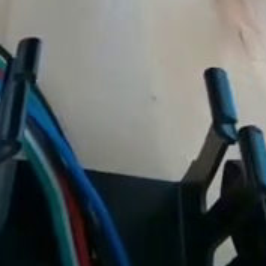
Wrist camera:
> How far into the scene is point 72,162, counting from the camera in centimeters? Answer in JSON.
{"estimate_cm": 12}
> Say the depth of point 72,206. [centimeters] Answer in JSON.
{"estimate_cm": 12}
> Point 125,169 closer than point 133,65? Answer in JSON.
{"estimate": true}
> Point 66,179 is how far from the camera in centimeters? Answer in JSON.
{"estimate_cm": 12}
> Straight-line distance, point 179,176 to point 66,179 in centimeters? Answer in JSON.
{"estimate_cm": 4}
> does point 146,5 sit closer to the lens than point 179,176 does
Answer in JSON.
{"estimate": false}
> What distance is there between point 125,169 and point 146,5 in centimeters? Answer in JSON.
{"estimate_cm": 7}
